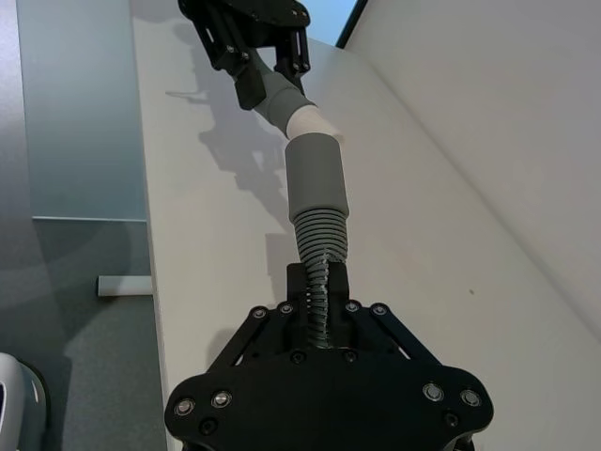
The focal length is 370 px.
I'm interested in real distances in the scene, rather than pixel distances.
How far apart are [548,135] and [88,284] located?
3.752ft

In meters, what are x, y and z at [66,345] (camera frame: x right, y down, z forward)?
(-0.600, 0.306, 0.929)

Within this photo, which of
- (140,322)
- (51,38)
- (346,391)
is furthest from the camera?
(140,322)

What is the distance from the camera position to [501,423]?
0.296 metres

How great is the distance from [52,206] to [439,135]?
3.681ft

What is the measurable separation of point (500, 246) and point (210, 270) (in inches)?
15.34

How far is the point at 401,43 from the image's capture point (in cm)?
82.1

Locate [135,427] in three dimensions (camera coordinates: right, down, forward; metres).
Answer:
(-0.392, 0.479, 0.862)

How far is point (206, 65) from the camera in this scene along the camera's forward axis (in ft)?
1.715

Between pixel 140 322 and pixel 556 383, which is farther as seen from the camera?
pixel 140 322

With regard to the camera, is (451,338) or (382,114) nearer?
(451,338)

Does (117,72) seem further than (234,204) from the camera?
Yes

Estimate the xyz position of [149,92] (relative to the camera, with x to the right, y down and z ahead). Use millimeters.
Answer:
(-181, -157, 436)

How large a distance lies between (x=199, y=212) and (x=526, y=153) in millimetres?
493

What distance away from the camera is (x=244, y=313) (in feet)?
0.920

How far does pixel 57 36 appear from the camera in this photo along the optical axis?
79.9 cm

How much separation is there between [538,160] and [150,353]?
3.227ft

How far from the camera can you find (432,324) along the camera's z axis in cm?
34.7

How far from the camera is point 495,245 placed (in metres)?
0.485

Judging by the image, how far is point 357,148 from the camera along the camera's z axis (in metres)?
0.533

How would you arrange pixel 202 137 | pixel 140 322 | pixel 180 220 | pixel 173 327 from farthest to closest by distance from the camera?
pixel 140 322, pixel 202 137, pixel 180 220, pixel 173 327

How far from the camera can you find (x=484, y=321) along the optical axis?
37.3 cm

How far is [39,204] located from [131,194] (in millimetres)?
261
